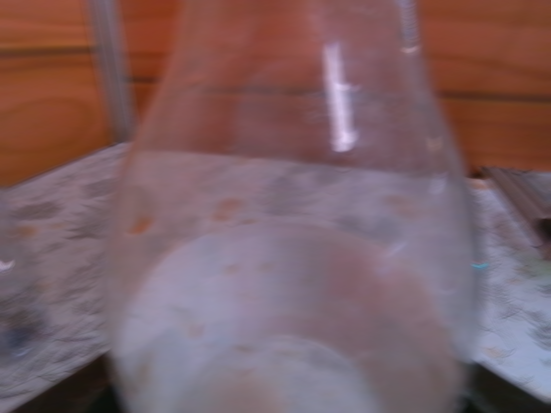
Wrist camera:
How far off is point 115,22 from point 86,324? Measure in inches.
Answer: about 24.4 inches
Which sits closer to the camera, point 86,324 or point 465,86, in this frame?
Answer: point 86,324
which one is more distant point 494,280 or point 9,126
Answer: point 9,126
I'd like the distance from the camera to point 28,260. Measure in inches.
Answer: about 9.0 inches
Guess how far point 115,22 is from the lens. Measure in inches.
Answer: about 25.7 inches
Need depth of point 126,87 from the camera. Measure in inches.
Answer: about 27.9 inches
